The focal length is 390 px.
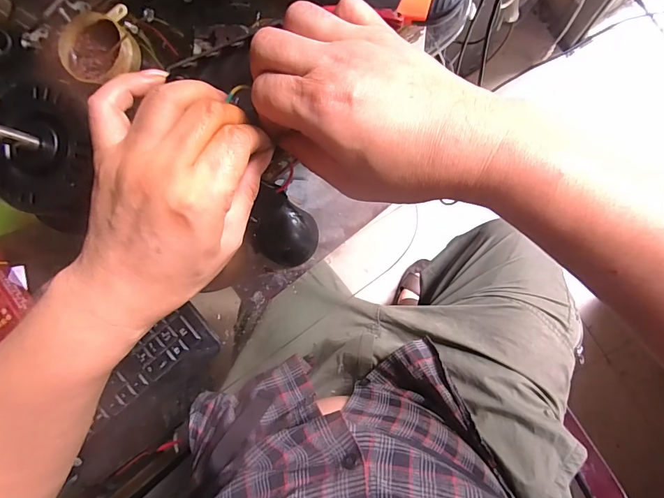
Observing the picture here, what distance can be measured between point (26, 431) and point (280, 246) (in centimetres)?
24.0

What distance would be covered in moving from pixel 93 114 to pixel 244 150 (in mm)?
82

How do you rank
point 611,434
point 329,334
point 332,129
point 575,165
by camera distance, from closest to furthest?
point 332,129
point 329,334
point 611,434
point 575,165

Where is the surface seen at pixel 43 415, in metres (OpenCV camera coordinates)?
(-0.175, 0.102, 0.245)

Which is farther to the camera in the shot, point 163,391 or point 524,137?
point 524,137

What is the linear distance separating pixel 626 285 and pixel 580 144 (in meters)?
1.209

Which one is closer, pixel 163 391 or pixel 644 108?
pixel 163 391

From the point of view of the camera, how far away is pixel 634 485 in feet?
3.121

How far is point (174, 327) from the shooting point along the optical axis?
443mm

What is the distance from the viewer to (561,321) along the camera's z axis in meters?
0.492

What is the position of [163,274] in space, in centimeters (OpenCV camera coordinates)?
(-9.5, 1.5, 22.5)

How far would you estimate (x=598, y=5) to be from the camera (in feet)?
2.907

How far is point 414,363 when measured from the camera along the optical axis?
458mm

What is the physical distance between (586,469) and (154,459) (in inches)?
43.20

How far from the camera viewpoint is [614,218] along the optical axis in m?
0.180

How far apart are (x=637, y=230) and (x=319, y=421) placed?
10.97 inches

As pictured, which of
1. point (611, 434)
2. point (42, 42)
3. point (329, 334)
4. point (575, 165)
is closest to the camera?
point (42, 42)

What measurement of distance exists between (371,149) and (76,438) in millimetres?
289

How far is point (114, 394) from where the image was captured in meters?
0.453

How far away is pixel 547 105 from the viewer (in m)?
1.140

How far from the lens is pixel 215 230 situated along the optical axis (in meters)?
0.225

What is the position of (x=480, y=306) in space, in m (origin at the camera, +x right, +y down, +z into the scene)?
(0.200, 0.077, 0.512)
